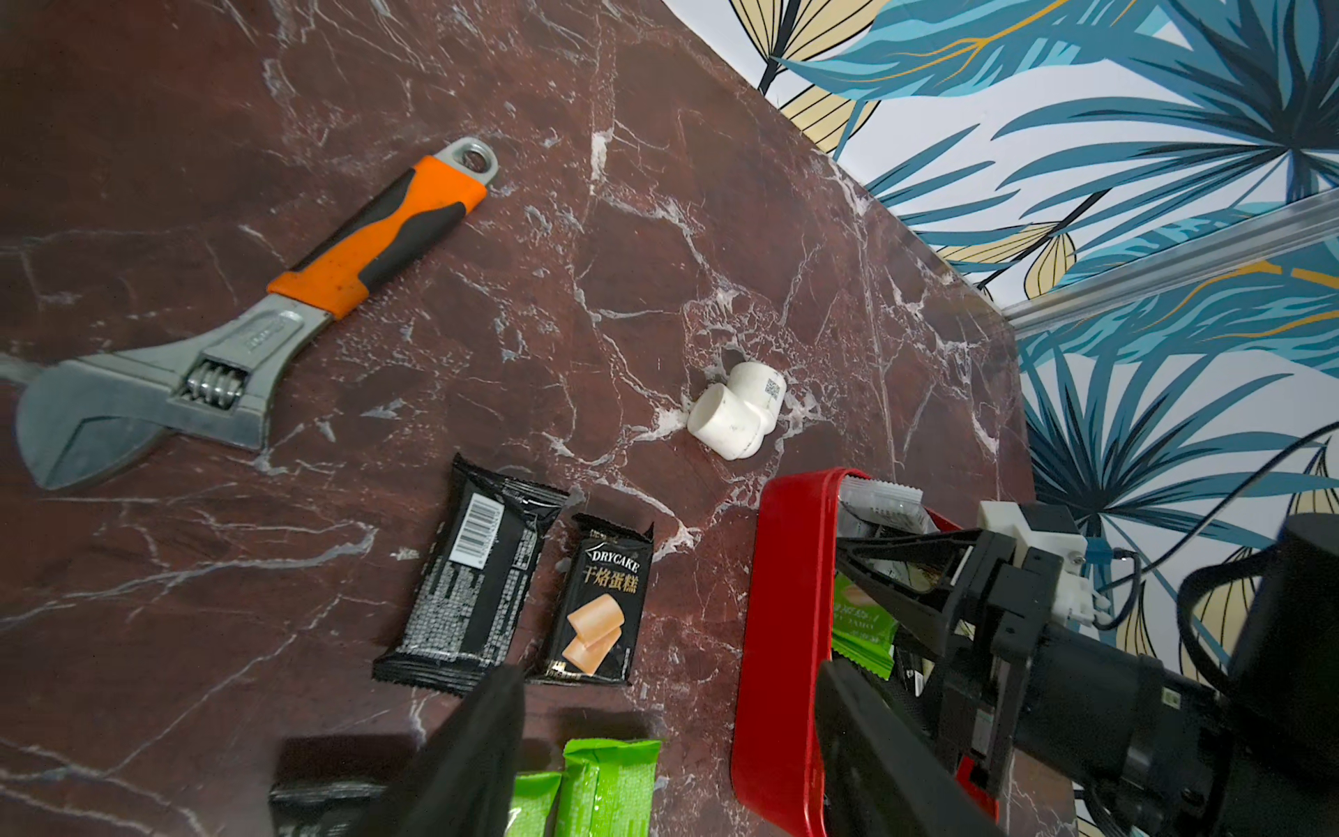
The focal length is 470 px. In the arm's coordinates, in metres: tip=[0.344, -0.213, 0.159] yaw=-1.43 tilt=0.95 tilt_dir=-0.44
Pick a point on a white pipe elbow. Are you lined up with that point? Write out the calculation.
White pipe elbow: at (740, 413)
Going straight down, the gripper lands at: (478, 620)
Gap right in the image ≈ 0.130 m
Gap up in the image ≈ 0.100 m
Image right, in the arm's axes = (cos(yaw), sin(yaw)) = (cos(-1.43), sin(-1.43)) = (0.140, -0.990)
Image up, in the arm's axes = (-sin(yaw), cos(yaw)) = (0.990, 0.140)
Move = gap right × image right + gap up × image up = 0.130 × (0.140, -0.990) + 0.100 × (0.990, 0.140) = (0.117, -0.115) m
New position = tip + move = (0.344, -0.213) + (0.117, -0.115) = (0.461, -0.328) m
Distance to move = √(0.117² + (-0.115)²) = 0.164 m
Lined up (within 0.02 m)? 0.164 ≥ 0.02, so no
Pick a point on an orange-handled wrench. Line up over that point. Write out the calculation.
Orange-handled wrench: at (218, 348)
Going straight down, the gripper lands at: (478, 620)
Gap right in the image ≈ -0.098 m
Gap up in the image ≈ 0.090 m
Image right, in the arm's axes = (cos(yaw), sin(yaw)) = (cos(-1.43), sin(-1.43)) = (0.140, -0.990)
Image up, in the arm's axes = (-sin(yaw), cos(yaw)) = (0.990, 0.140)
Move = gap right × image right + gap up × image up = -0.098 × (0.140, -0.990) + 0.090 × (0.990, 0.140) = (0.075, 0.110) m
New position = tip + move = (0.344, -0.213) + (0.075, 0.110) = (0.419, -0.103) m
Distance to move = √(0.075² + 0.110²) = 0.133 m
Lined up before moving (within 0.02 m)? 0.133 ≥ 0.02, so no
